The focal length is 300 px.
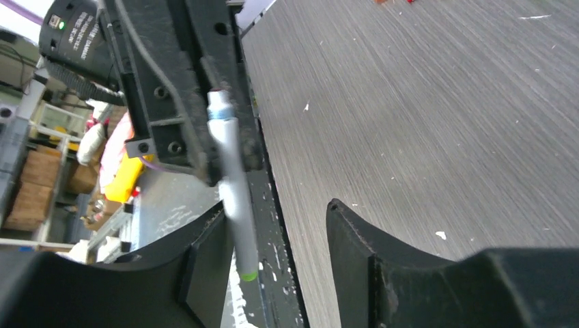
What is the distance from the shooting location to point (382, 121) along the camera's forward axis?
0.382 meters

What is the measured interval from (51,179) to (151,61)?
4115mm

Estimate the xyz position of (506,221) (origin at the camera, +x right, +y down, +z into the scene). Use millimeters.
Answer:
(200, 49, 265)

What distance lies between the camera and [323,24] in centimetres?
51.5

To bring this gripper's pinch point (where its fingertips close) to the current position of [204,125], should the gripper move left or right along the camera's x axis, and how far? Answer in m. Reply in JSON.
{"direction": "left", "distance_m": 0.028}

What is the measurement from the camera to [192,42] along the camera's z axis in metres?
0.138

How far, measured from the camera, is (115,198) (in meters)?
0.837

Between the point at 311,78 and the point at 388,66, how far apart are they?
0.451ft

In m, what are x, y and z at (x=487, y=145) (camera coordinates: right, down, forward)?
(0.202, -0.022, 0.292)

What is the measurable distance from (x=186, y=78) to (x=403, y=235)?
285 millimetres

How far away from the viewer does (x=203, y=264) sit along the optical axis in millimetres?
86

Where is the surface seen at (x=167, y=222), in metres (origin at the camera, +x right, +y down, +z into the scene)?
(-0.274, 0.127, 0.681)

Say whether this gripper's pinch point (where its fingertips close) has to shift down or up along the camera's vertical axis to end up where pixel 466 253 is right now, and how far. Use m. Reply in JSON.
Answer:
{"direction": "down", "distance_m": 0.064}

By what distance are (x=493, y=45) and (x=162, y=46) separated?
344 mm

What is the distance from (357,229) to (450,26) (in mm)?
367

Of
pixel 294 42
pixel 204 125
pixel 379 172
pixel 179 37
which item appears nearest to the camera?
pixel 204 125

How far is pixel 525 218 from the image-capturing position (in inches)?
10.11

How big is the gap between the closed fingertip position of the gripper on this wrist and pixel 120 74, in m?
0.109

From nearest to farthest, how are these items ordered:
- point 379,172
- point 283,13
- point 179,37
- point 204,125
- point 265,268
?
point 204,125 → point 179,37 → point 379,172 → point 265,268 → point 283,13

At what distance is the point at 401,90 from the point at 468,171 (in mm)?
134

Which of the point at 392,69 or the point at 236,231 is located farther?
the point at 392,69

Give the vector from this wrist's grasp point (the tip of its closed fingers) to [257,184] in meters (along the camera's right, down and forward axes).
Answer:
(-0.047, 0.012, 0.361)

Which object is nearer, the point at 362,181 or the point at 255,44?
the point at 362,181

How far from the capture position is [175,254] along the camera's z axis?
0.250 feet

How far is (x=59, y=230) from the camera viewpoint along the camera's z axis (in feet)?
10.784

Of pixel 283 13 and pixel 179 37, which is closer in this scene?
pixel 179 37

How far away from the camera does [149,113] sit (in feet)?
0.493
